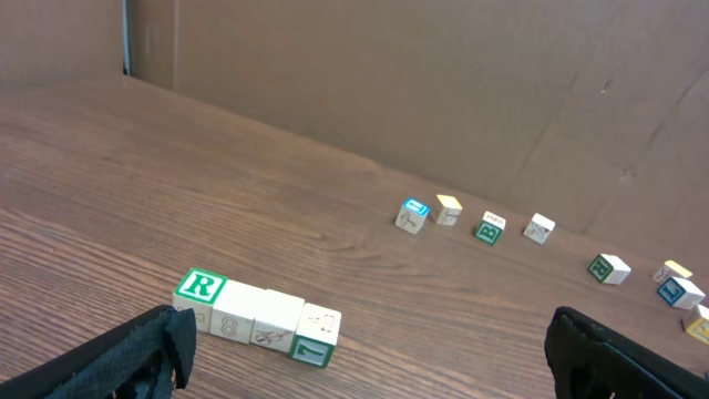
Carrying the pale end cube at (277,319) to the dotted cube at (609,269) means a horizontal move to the right in the frame.
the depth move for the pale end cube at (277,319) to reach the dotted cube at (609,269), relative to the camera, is farther
